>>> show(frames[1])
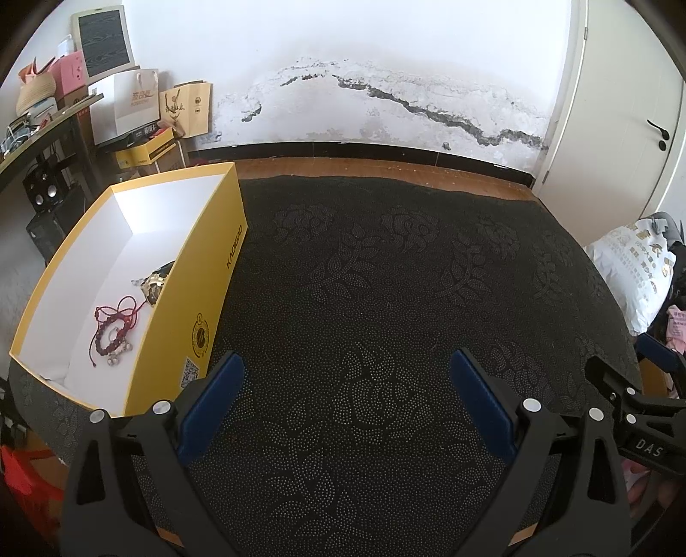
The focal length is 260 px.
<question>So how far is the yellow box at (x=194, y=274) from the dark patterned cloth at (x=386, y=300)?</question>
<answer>20.4 cm.</answer>
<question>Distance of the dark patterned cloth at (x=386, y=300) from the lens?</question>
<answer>29.8 cm.</answer>
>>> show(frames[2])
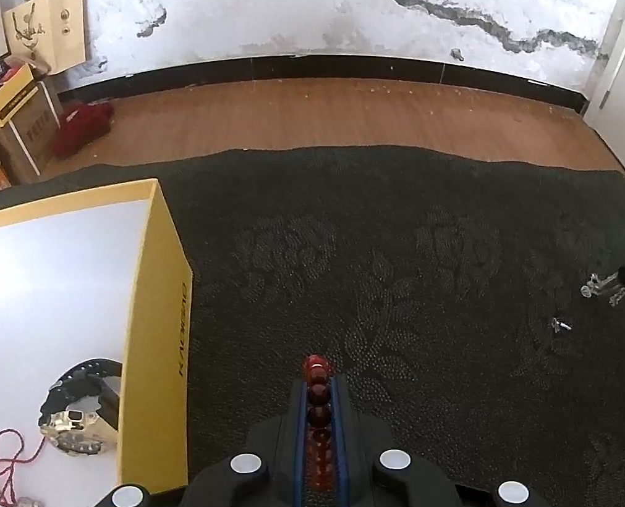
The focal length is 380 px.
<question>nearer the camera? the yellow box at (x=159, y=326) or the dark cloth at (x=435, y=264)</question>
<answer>The yellow box.</answer>
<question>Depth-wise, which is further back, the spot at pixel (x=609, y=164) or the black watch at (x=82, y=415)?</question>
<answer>The spot at pixel (x=609, y=164).</answer>
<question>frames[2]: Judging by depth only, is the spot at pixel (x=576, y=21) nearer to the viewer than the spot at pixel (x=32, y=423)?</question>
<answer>Nope.</answer>
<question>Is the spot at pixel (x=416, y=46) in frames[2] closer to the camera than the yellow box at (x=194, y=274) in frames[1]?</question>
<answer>Nope.</answer>
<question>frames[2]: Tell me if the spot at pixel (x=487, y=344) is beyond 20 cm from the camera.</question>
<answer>Yep.</answer>
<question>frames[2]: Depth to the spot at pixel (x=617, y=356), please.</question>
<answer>27.1 cm.</answer>
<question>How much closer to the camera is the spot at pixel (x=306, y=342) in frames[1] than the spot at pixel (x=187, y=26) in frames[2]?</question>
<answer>96.7 cm.</answer>
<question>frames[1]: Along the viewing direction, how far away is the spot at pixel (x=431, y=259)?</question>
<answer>34.7 cm.</answer>
